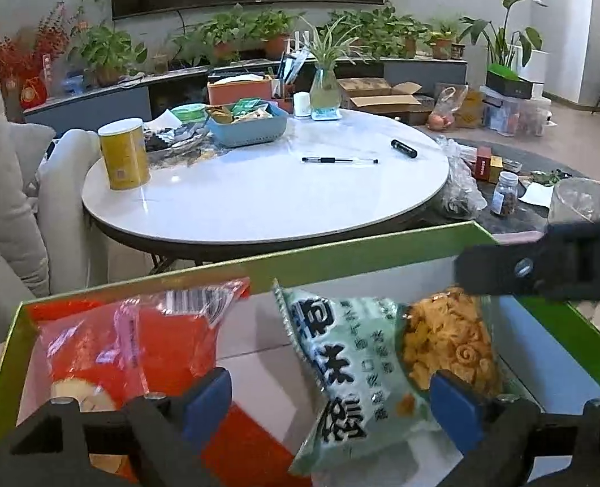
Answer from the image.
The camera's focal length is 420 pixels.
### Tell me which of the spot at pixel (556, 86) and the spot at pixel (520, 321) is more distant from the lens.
spot at pixel (556, 86)

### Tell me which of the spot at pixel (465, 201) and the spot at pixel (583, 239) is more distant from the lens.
spot at pixel (465, 201)

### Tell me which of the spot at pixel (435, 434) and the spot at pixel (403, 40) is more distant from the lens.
spot at pixel (403, 40)

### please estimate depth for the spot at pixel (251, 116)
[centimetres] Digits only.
90.5

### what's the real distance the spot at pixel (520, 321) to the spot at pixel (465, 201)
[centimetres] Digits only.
59.8

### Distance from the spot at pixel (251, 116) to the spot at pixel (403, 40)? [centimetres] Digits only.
186.4

